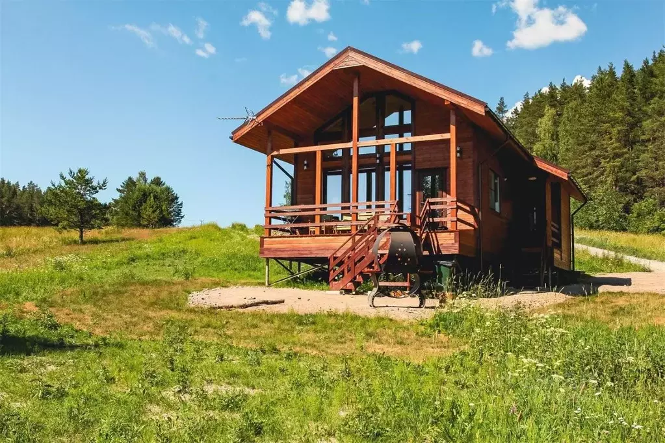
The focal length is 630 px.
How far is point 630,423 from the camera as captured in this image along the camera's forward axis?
17.0 feet

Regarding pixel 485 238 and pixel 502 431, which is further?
pixel 485 238

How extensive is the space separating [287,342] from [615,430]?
5.63 m

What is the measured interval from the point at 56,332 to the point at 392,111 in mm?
12216

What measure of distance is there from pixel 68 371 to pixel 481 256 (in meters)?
12.5

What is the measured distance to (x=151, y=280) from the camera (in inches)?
699

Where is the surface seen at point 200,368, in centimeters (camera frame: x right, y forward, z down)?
(-160, 760, 178)

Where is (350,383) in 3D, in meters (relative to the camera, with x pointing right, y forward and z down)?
(0.19, 6.70, 1.73)

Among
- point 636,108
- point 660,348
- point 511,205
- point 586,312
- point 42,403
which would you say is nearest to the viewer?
point 42,403

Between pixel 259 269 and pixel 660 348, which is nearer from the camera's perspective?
pixel 660 348

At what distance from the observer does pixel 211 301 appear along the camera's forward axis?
14.5 m

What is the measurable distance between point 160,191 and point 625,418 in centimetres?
6352

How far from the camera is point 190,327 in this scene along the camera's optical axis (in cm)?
1136

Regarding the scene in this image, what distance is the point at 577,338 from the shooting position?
8352 millimetres

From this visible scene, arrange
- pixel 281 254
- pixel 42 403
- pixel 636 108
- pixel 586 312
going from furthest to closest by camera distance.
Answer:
pixel 636 108, pixel 281 254, pixel 586 312, pixel 42 403

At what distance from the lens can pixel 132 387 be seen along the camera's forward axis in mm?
6723

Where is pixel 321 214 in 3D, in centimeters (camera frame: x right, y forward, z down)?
(-33, 1848, -20)

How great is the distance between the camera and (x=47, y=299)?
46.9 ft

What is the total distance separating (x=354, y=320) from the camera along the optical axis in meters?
11.6

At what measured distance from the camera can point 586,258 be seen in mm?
29625

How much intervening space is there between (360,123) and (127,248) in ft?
54.4

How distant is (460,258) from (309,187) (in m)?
6.07

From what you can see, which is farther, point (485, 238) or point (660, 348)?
point (485, 238)
